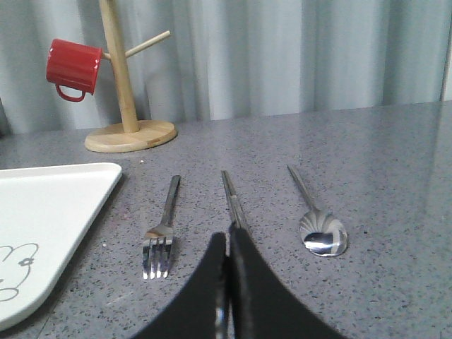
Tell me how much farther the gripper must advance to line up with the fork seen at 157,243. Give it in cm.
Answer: roughly 14.6 cm
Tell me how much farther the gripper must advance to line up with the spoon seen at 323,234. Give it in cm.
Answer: roughly 15.4 cm
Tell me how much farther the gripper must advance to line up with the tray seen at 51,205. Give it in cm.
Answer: roughly 23.9 cm
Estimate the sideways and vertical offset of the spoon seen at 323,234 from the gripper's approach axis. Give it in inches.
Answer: right by 3.1 in and down by 3.5 in
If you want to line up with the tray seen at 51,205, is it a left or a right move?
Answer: left
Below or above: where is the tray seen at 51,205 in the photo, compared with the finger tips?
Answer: above
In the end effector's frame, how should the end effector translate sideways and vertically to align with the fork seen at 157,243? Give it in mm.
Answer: left by 58 mm and down by 92 mm
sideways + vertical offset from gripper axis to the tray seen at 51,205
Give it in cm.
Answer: left by 19.2 cm and down by 10.7 cm
